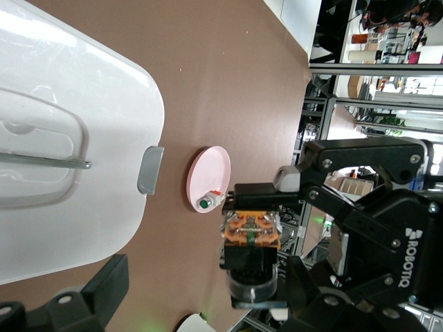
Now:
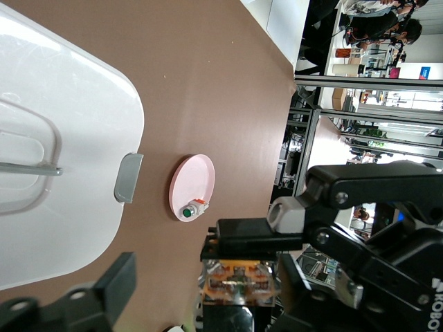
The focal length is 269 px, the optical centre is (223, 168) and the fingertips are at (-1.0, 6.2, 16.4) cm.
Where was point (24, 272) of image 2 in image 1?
[55, 260]
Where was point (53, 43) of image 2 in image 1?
[79, 42]
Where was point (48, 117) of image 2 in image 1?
[76, 113]
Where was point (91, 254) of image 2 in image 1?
[117, 243]
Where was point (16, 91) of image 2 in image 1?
[47, 89]
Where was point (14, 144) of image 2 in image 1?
[46, 139]
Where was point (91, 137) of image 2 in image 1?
[115, 132]
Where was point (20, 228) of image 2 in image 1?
[53, 219]
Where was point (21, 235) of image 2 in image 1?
[54, 225]
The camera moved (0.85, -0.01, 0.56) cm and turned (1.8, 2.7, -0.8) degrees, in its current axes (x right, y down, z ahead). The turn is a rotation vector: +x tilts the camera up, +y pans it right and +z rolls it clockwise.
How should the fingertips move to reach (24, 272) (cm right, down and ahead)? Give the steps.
Match in image 1: (55, 260)
Lens distortion: small
Without the rotation = (55, 260) rotated by (-1.8, -2.7, 0.8) degrees = (33, 270)
Disparity in x = 33 - 24 = 9 px, too small to triangulate
Depth ≈ 25.7 cm
Right of the camera ≈ -19.2 cm
Down from the camera ≈ 10.0 cm
Offset = (right, down, depth) - fingertips = (-19.2, 10.0, 25.7) - (-1.0, 6.2, 16.4) = (-18.2, 3.8, 9.3) cm
Between the fingers? no
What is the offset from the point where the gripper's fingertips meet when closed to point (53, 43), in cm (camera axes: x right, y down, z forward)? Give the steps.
Match in image 1: (79, 42)
Lens distortion: small
Without the rotation = (79, 42) rotated by (-1.8, -2.7, 0.8) degrees = (66, 47)
Disparity in x = 66 - 53 = 13 px
Pixels from centre = 66 - 223 = -157 px
Depth = (focal length · move right - pixels from centre · move ahead) / disparity = (269 · 0.85 - (-157) · 0.56) / 13 = (228.65 - (-87.92)) / 13 = 316.57 / 13 = 24.4 cm
Right of the camera ≈ -15.6 cm
Down from the camera ≈ -11.5 cm
Offset = (right, down, depth) - fingertips = (-15.6, -11.5, 24.4) - (-1.0, 6.2, 16.4) = (-14.6, -17.7, 8.0) cm
Between the fingers? no
